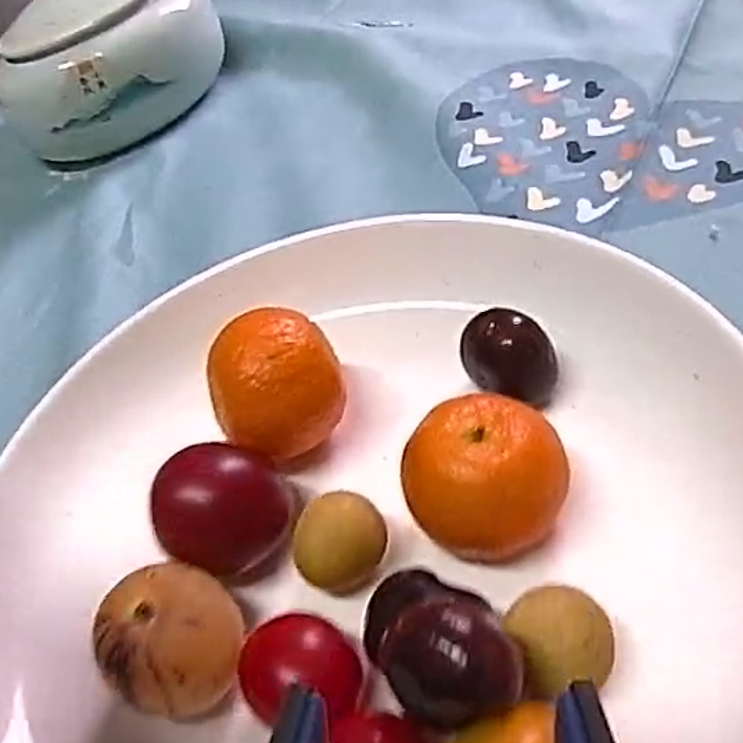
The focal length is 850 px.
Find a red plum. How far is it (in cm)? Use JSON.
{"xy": [218, 509], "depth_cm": 22.3}
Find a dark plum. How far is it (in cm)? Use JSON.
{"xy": [447, 656], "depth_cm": 18.1}
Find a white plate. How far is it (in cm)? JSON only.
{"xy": [706, 449], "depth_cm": 23.2}
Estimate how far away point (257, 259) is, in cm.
28.9
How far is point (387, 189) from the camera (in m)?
0.353
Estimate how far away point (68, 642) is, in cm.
24.6
